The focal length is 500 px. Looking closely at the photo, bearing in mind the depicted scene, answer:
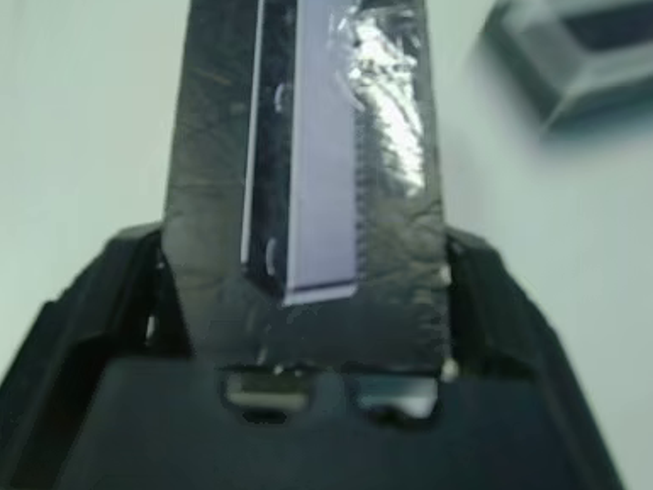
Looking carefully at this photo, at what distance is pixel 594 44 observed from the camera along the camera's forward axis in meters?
0.17

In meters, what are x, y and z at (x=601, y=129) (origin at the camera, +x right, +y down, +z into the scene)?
(0.092, -0.039, 0.177)

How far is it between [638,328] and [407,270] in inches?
3.87

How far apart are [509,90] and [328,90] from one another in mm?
97

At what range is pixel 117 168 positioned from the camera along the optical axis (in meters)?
0.15

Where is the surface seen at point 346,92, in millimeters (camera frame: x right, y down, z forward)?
(4, -31, 105)

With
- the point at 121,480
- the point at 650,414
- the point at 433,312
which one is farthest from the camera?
the point at 650,414

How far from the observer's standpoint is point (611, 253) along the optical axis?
0.16 m

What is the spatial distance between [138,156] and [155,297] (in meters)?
0.07

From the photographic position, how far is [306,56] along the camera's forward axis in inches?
4.24

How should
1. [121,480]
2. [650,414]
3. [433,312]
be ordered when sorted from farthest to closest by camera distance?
[650,414] → [433,312] → [121,480]

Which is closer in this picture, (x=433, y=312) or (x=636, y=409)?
(x=433, y=312)

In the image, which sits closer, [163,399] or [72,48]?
[163,399]

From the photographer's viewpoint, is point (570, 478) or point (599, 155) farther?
point (599, 155)

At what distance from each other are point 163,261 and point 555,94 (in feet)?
0.43

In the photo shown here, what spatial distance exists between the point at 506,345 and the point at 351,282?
2.8 cm

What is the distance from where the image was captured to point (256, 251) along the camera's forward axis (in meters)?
0.09

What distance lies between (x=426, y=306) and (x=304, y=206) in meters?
0.03

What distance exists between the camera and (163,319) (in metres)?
0.09

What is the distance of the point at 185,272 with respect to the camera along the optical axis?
92mm

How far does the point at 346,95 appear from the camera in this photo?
0.10 metres

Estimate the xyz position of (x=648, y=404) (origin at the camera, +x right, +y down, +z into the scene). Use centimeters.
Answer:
(9.0, 4.5, 14.2)

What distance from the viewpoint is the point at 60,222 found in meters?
0.14
